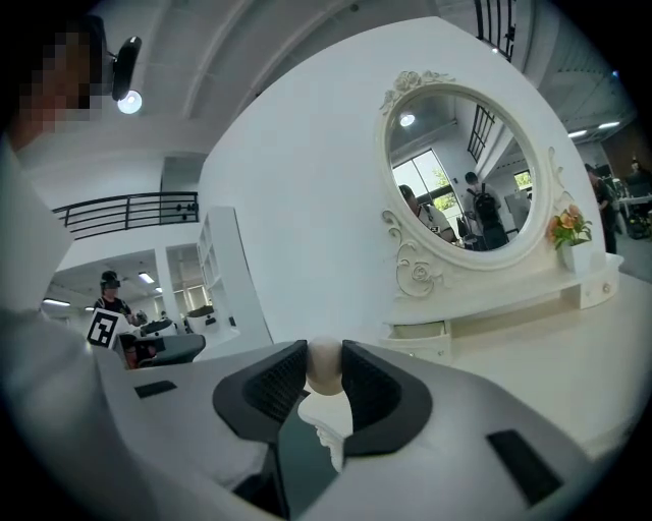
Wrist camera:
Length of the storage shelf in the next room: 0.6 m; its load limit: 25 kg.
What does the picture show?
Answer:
A gripper with black fingers holds a knob-like object in front of a white vanity with an oval mirror and a pot of flowers, inside a large bright room with people in the background.
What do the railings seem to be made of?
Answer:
The railings seem to be made of black metal.
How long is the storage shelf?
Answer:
The storage shelf is 0.6 m long.
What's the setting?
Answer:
A large indoor space with white walls
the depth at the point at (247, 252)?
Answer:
50.3in
